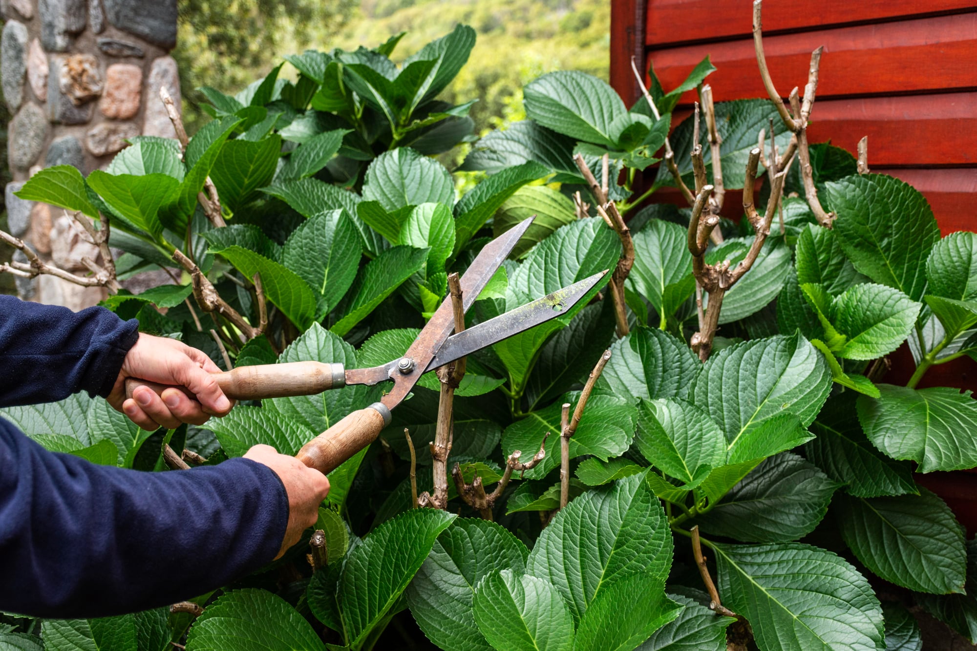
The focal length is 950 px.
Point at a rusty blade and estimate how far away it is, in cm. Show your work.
Pixel: (445, 316)
Edges: (381, 400), (533, 216)
Apparent span = sqrt((533 - 381)^2 + (400 - 216)^2) = 239 px
Real span ≈ 22.8 cm
Depth = focal length * real span / apparent span = 950 * 22.8 / 239 = 90.6 cm
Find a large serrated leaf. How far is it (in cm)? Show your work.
Pixel: (603, 541)
Edges: (540, 577), (659, 506)
Apparent span = sqrt((659 - 540)^2 + (577 - 506)^2) = 139 px
Real span ≈ 12.0 cm
Depth = focal length * real span / apparent span = 950 * 12.0 / 139 = 82.0 cm
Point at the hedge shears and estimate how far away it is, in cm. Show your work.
Pixel: (403, 366)
Edges: (126, 393), (606, 272)
Apparent span = sqrt((606 - 126)^2 + (393 - 272)^2) = 495 px
Real span ≈ 44.5 cm
Depth = focal length * real span / apparent span = 950 * 44.5 / 495 = 85.4 cm
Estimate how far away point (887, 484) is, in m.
0.949
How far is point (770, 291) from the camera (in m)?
1.074
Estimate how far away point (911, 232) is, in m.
1.040
